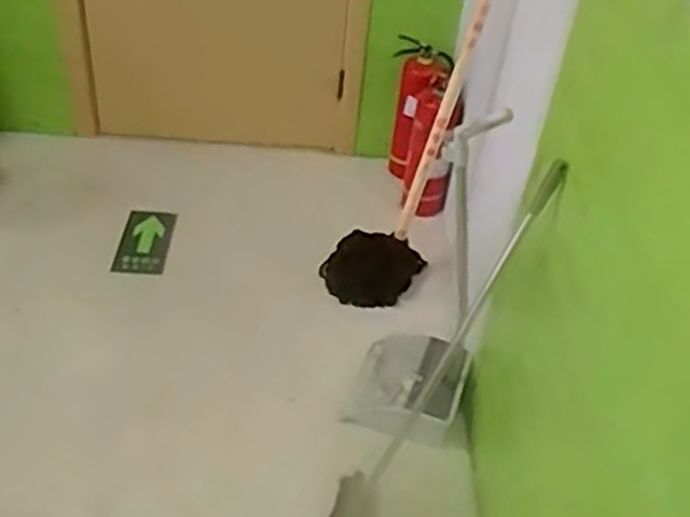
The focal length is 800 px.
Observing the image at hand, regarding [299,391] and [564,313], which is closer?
[564,313]

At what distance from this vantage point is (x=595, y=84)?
131.6 centimetres

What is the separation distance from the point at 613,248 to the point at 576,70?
0.321m

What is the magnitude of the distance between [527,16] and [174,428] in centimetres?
139.9

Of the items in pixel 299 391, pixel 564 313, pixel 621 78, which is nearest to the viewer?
pixel 621 78

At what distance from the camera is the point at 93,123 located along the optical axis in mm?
2787

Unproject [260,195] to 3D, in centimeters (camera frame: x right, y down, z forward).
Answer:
(-26.5, -19.7, 250.9)

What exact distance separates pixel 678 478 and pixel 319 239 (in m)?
1.433

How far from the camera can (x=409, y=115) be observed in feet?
8.296

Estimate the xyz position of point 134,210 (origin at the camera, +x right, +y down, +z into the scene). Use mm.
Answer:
(-640, -146, 2415)

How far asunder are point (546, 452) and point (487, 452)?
1.163 ft

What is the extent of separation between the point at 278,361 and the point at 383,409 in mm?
370

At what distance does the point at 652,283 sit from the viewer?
1190 millimetres

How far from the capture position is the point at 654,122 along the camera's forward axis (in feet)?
3.819

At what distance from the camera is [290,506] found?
6.600 feet

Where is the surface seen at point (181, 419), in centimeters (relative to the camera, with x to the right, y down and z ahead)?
(-45.2, 44.6, 220.8)

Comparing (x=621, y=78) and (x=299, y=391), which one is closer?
(x=621, y=78)

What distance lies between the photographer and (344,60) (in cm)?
265.5

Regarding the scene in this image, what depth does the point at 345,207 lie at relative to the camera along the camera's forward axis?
246.3 cm

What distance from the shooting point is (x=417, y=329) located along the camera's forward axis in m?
2.198

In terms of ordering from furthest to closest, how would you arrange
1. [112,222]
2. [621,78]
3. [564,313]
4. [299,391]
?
[112,222], [299,391], [564,313], [621,78]

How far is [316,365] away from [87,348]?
2.183 feet

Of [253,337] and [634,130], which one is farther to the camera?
[253,337]
